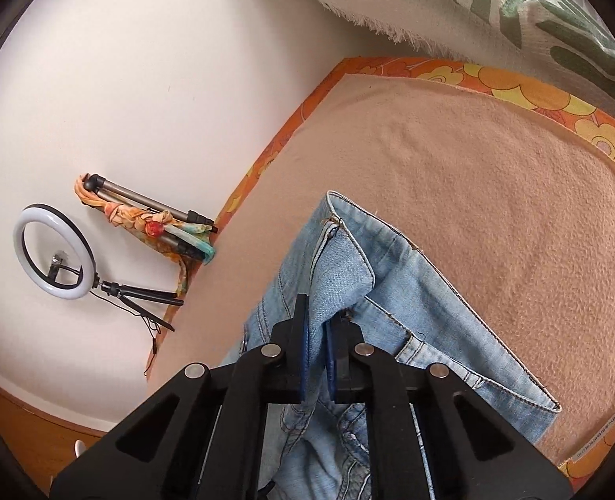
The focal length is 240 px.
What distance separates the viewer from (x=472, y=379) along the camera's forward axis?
103mm

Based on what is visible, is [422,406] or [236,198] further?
[236,198]

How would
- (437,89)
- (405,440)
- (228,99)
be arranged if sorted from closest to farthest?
(405,440) < (437,89) < (228,99)

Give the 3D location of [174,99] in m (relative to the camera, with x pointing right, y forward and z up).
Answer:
(-0.247, 0.335, 0.272)

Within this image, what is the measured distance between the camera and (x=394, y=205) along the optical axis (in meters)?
0.20

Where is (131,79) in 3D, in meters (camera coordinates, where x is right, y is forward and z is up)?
(-0.322, 0.271, 0.302)

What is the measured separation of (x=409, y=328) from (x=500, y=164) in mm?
142

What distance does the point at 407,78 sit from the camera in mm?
231

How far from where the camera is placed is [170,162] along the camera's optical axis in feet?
1.33

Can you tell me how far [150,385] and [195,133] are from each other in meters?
0.78

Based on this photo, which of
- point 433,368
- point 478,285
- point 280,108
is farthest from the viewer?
point 280,108

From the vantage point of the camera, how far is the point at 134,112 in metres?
0.31

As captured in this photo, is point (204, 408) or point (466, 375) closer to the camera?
point (204, 408)

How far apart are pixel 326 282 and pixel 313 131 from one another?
30.3 cm

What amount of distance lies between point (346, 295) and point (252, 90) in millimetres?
437

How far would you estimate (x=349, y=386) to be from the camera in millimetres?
68

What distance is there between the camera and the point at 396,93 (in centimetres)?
24.0

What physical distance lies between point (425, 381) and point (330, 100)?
15.70 inches

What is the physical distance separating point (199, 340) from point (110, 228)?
32.8 cm

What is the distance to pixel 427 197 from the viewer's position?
0.18m

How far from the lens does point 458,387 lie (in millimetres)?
57

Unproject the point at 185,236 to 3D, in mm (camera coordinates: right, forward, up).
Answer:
(-221, 405, 22)

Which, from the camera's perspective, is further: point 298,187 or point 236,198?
point 236,198
